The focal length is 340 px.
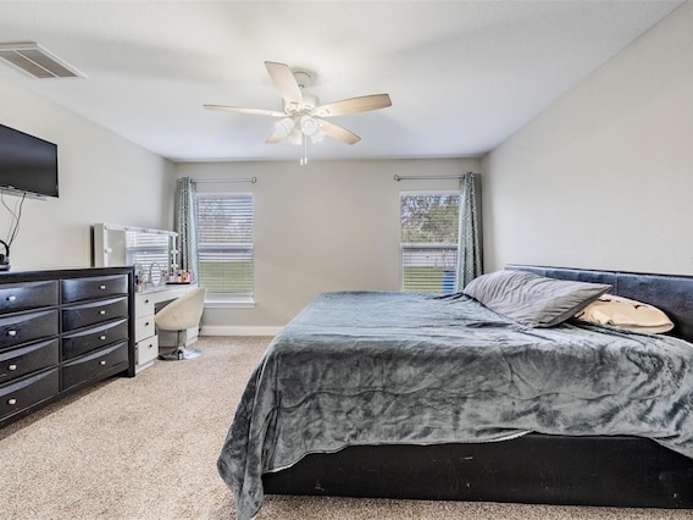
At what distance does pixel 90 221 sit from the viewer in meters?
3.38

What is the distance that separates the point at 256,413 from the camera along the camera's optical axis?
1.45 m

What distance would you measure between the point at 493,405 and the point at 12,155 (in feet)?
11.6

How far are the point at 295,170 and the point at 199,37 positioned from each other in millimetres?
2700

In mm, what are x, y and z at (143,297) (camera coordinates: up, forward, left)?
(-385, 3505, 2102)

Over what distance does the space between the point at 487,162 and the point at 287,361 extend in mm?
3998

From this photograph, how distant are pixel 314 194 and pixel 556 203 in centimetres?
291

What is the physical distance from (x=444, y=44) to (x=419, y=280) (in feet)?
10.1

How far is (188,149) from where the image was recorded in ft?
14.0

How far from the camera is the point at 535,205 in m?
3.31

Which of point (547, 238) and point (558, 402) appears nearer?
point (558, 402)

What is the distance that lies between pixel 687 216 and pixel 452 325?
1.30 m

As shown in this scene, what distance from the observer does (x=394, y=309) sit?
258 centimetres

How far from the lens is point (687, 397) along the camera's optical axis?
4.69ft

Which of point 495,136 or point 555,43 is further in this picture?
point 495,136

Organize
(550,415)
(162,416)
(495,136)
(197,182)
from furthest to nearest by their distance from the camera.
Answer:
1. (197,182)
2. (495,136)
3. (162,416)
4. (550,415)

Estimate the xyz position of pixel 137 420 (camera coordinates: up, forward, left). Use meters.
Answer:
(-1.11, 2.35, 1.45)

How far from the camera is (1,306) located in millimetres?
2075

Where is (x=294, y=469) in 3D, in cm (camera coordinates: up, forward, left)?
(-93, 151, 23)

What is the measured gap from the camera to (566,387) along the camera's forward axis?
57.6 inches

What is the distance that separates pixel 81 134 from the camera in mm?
3242

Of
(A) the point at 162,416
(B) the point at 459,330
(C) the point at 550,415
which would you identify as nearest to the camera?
(C) the point at 550,415

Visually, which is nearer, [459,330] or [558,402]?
[558,402]
